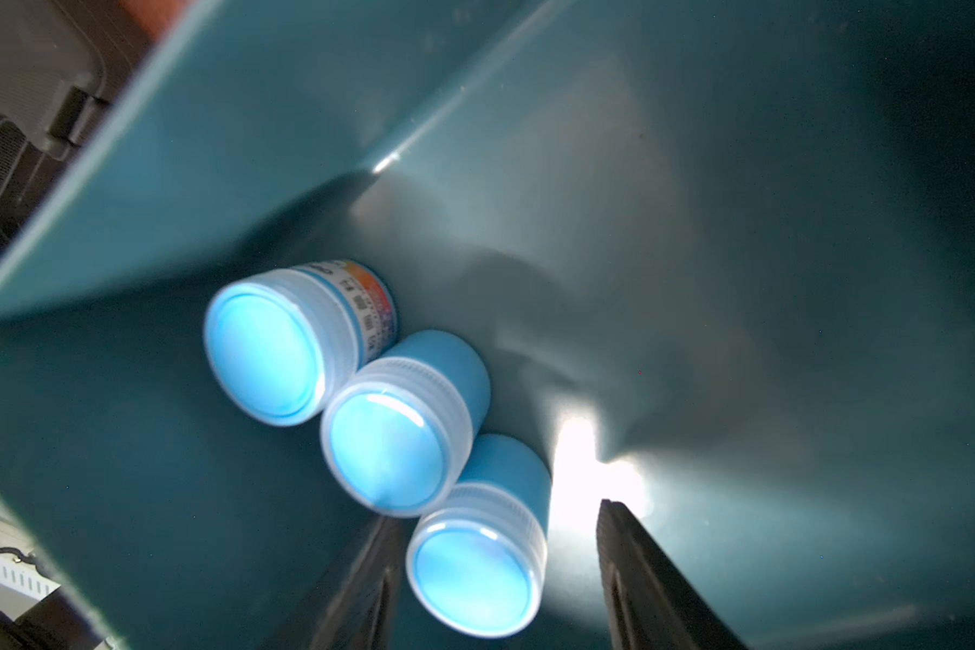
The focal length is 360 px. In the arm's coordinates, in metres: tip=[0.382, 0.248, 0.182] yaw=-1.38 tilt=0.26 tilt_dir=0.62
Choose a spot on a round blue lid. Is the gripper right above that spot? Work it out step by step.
Round blue lid: pixel (478, 580)
Where the gripper would land: (504, 527)
Offset right in the image ≈ -0.006 m
Offset up in the image ≈ -0.009 m
Image right, in the arm's axes = (cos(yaw), sin(yaw)) = (cos(-1.38), sin(-1.38)) = (0.190, -0.982)
Image up, in the arm's axes = (-sin(yaw), cos(yaw)) = (0.982, 0.190)
Move = offset right × image right + offset up × image up = -0.006 × (0.190, -0.982) + (-0.009) × (0.982, 0.190) = (-0.010, 0.004) m
Goal = tip + move = (0.382, 0.248) + (-0.010, 0.004) = (0.372, 0.252) m
Distance to move = √((-0.010)² + 0.004²) = 0.011 m
Lined up (within 0.02 m)? 0.011 < 0.02, so yes
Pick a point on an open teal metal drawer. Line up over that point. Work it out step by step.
Open teal metal drawer: pixel (732, 225)
Where the gripper would land: (504, 527)
Offset right in the image ≈ 0.054 m
Offset up in the image ≈ 0.072 m
Image right, in the arm's axes = (cos(yaw), sin(yaw)) = (cos(-1.38), sin(-1.38)) = (0.190, -0.982)
Image up, in the arm's axes = (-sin(yaw), cos(yaw)) = (0.982, 0.190)
Move = offset right × image right + offset up × image up = 0.054 × (0.190, -0.982) + 0.072 × (0.982, 0.190) = (0.081, -0.039) m
Goal = tip + move = (0.382, 0.248) + (0.081, -0.039) = (0.463, 0.209) m
Distance to move = √(0.081² + (-0.039)²) = 0.090 m
Already lined up (within 0.02 m)? 0.090 ≥ 0.02, so no
